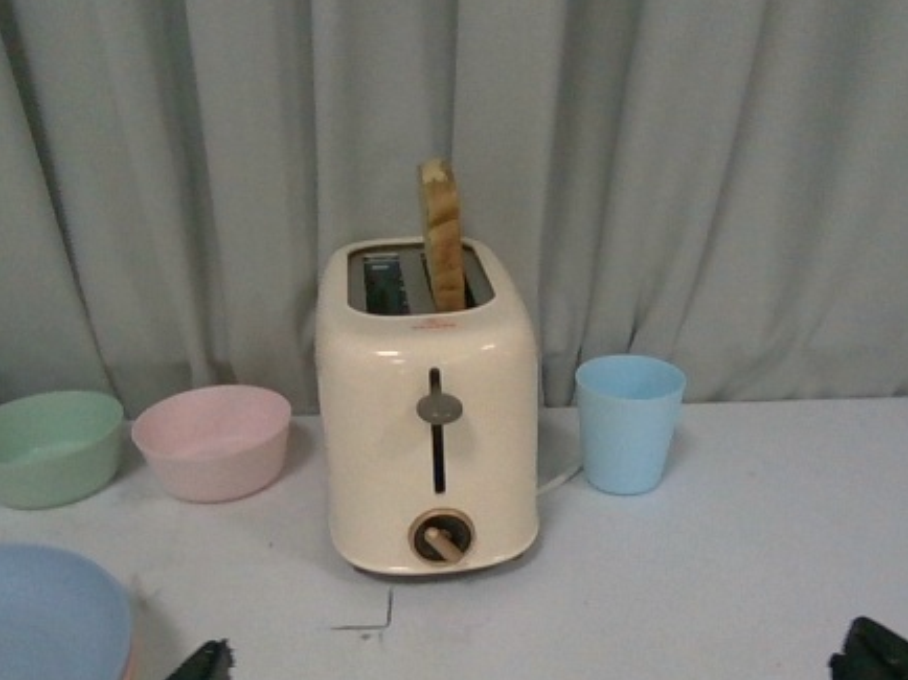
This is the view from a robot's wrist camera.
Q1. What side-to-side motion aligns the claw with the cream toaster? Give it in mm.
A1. 11 mm to the left

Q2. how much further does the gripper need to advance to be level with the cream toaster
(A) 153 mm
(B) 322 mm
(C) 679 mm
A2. (B)

